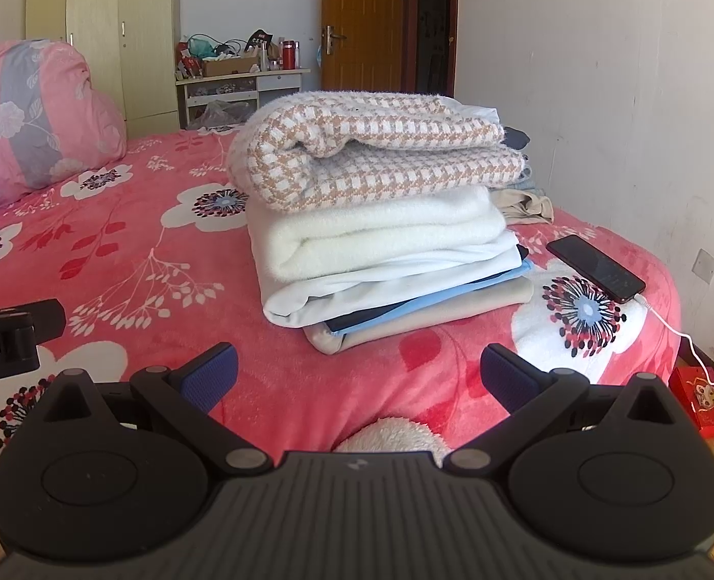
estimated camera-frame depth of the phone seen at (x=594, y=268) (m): 0.50
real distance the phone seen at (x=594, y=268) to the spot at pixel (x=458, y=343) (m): 0.30
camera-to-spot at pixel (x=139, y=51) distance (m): 1.70
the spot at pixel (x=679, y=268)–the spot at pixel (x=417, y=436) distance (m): 1.35
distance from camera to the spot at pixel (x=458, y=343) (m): 0.37
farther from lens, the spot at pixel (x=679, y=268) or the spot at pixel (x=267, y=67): spot at pixel (x=267, y=67)
